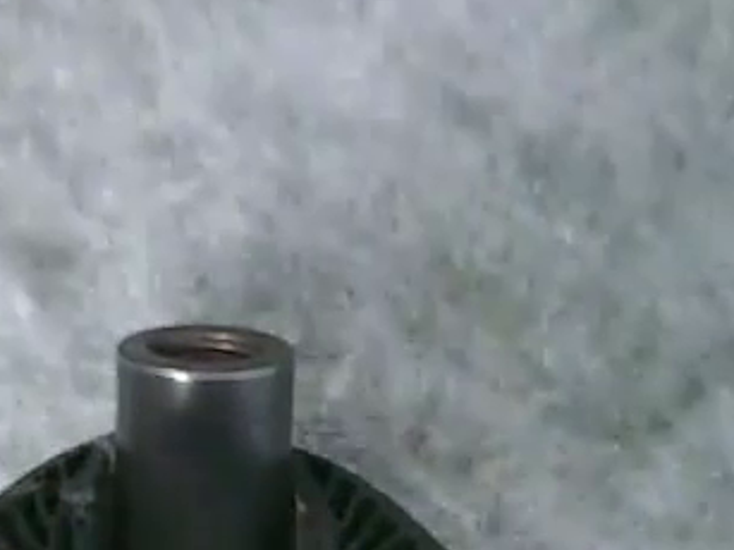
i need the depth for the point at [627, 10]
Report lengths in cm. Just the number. 13.3
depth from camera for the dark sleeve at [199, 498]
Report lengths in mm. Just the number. 108
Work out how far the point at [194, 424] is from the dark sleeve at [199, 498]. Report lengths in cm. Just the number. 0.8
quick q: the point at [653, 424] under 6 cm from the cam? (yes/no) No
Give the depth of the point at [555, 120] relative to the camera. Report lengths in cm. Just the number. 13.4
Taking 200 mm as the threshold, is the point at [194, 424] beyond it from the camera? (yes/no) No
